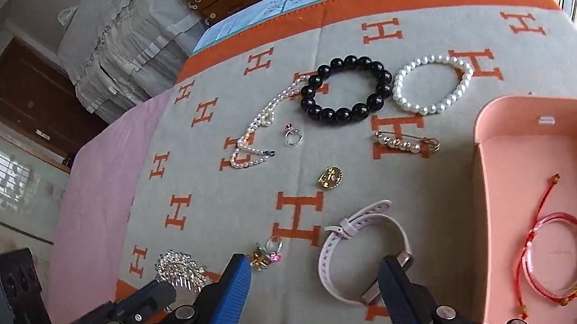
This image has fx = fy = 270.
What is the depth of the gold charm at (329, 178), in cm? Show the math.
Actual span ≈ 2.2 cm
Edges: (321, 188), (340, 168)
Apparent span = √((340 − 321)² + (188 − 168)²) = 28 px
Depth = focal length × actual span ÷ apparent span = 270 × 2.2 ÷ 28 = 21.2 cm
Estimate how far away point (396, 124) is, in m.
0.21
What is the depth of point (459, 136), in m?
0.18
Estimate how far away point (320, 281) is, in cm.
19.4
